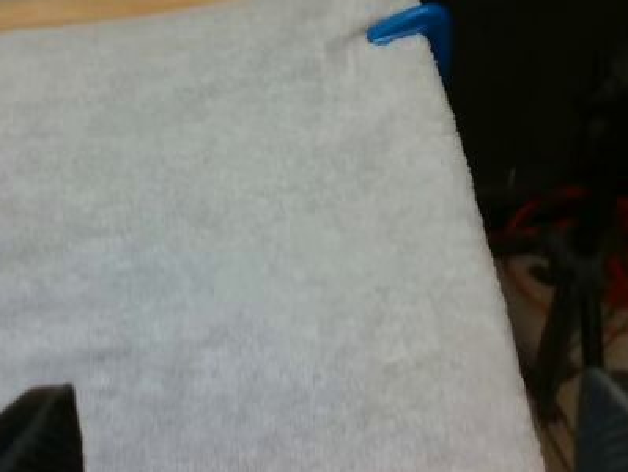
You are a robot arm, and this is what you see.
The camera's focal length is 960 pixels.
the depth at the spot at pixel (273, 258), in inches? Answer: The camera is 20.7 inches from the spot at pixel (273, 258).
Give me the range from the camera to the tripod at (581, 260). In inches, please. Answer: Approximately 38.9 inches.
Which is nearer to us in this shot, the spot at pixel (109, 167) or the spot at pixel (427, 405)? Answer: That's the spot at pixel (427, 405).
